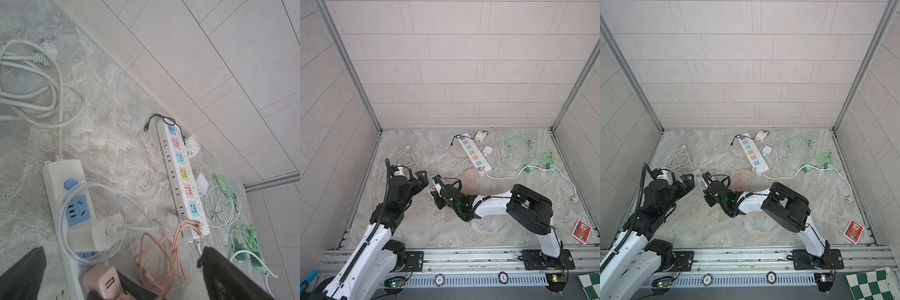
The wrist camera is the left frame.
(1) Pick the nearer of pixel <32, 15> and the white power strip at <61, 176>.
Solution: the white power strip at <61, 176>
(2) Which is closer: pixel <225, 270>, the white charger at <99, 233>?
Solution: pixel <225, 270>
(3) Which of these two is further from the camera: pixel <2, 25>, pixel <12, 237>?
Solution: pixel <2, 25>
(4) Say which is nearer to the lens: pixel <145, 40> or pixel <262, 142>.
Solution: pixel <145, 40>
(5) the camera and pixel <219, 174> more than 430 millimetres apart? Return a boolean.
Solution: true
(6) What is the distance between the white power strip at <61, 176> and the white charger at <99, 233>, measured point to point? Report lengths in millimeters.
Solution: ~97 millimetres
